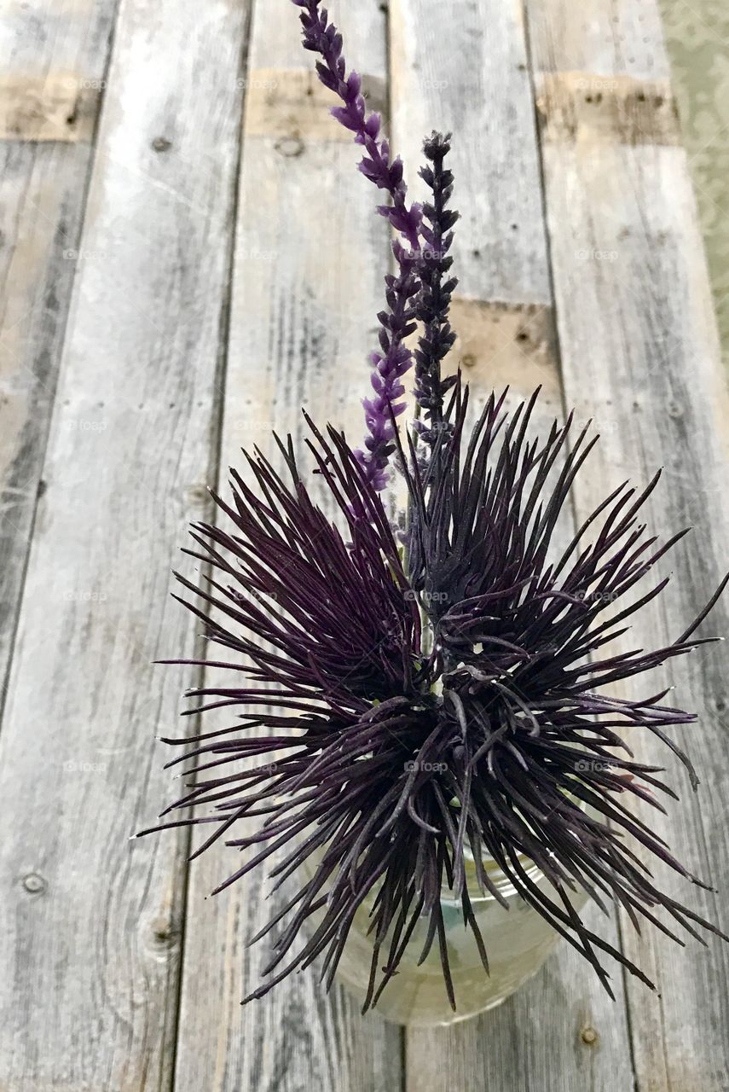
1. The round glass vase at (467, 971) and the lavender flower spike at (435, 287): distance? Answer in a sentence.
A straight line from the round glass vase at (467, 971) to the lavender flower spike at (435, 287) would be 26.5cm long.
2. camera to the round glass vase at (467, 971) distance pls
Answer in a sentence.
The estimated depth of the round glass vase at (467, 971) from the camera is 58.5cm.
